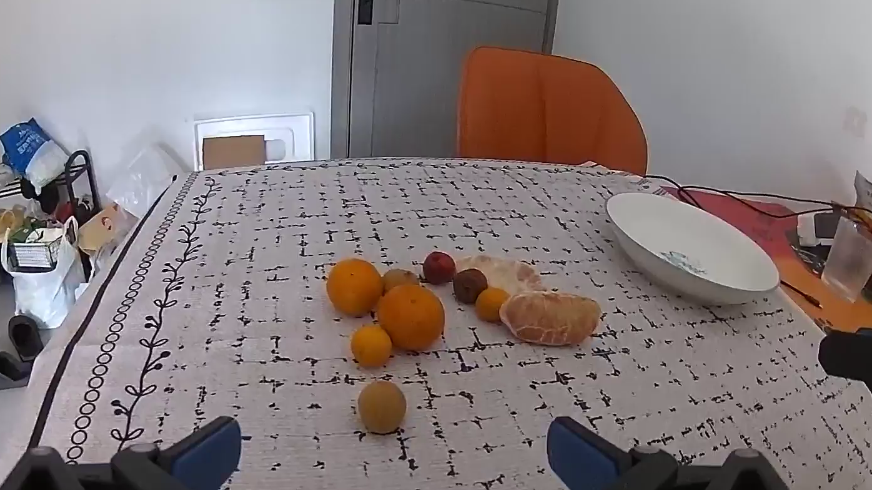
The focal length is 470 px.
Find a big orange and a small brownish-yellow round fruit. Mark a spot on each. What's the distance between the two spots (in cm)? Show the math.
Big orange: at (409, 312), depth ≈ 28.5 cm
Small brownish-yellow round fruit: at (381, 407), depth ≈ 23.9 cm
Gap in the image plane ≈ 5.2 cm
Depth gap = 28.5 - 23.9 = 4.6 cm
Total distance = sqrt(gap in the image plane^2 + depth gap^2) = sqrt(5.2^2 + 4.6^2) = 6.9 cm
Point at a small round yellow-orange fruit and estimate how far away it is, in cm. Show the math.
Position in the image: (354, 286)
Opposite edges: (341, 311), (366, 261)
Size in pixels = sqrt((366 - 341)^2 + (311 - 261)^2) = 56 px
Actual size ≈ 3.8 cm
Depth = focal length * actual size / size in pixels = 470 * 3.8 / 56 = 31.9 cm
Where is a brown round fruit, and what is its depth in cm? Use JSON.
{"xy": [468, 284], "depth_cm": 33.9}
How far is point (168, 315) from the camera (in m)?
0.308
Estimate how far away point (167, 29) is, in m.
1.335
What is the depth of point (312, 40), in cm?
149.7
